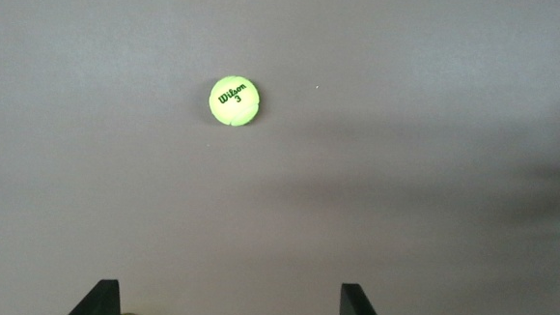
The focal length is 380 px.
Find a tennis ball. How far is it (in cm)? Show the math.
Location: (235, 98)
Opposite edges: (209, 101), (259, 101)
Span in the image = 259 - 209 = 50 px
Real span ≈ 6.8 cm
Depth = focal length × real span / span in the image = 380 × 6.8 / 50 = 51.7 cm
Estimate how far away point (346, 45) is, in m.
0.543
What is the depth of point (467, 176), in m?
0.579
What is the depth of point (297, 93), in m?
0.556
